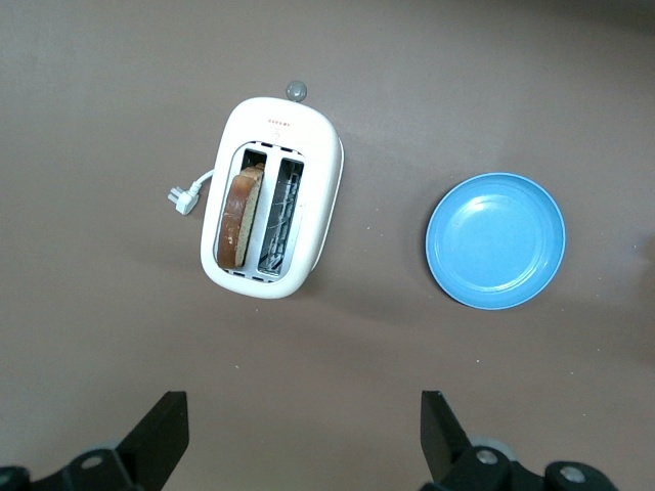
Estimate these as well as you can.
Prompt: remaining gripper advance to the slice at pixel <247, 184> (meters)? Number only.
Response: 0.230

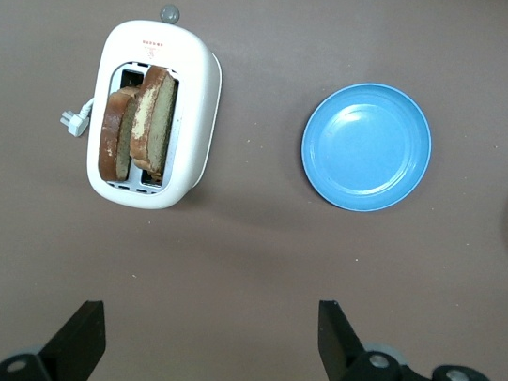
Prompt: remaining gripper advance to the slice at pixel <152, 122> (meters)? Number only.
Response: 0.208

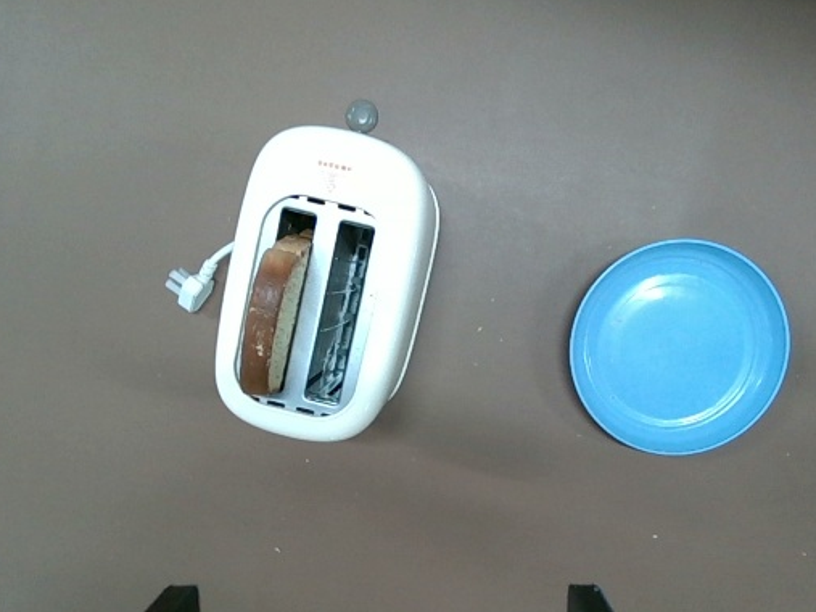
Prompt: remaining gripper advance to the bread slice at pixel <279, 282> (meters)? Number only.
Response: 0.225

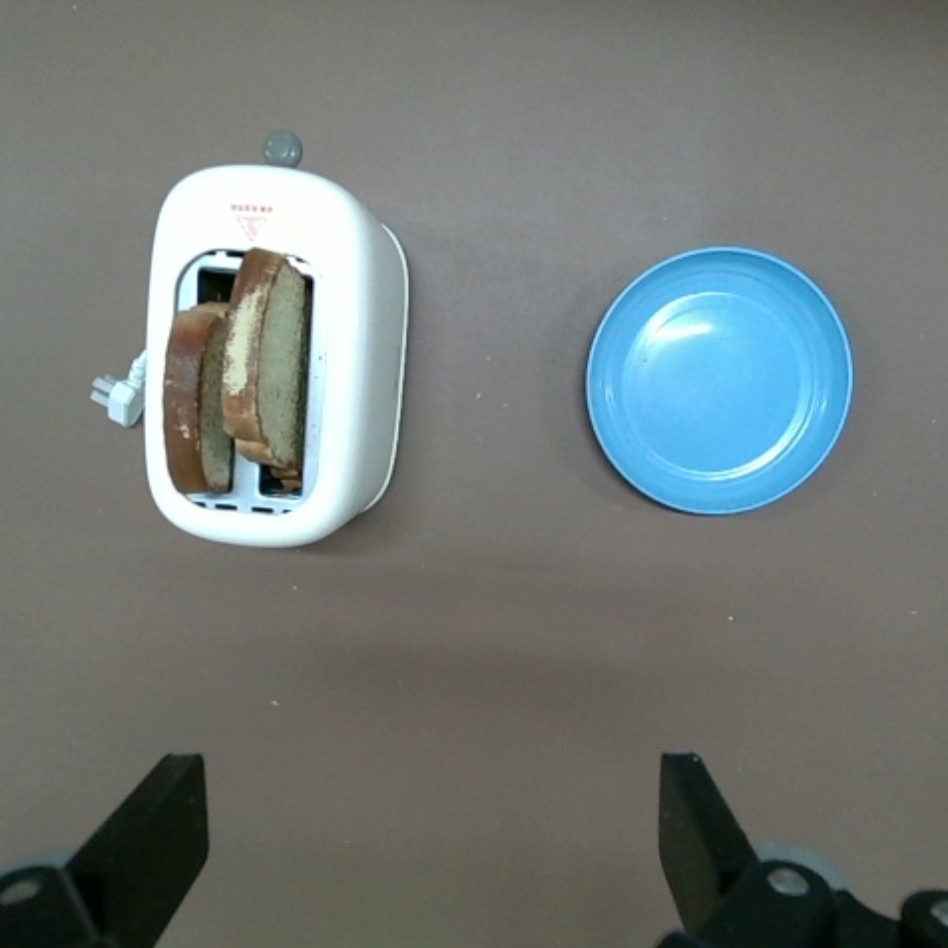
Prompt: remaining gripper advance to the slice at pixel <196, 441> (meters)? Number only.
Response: 0.241

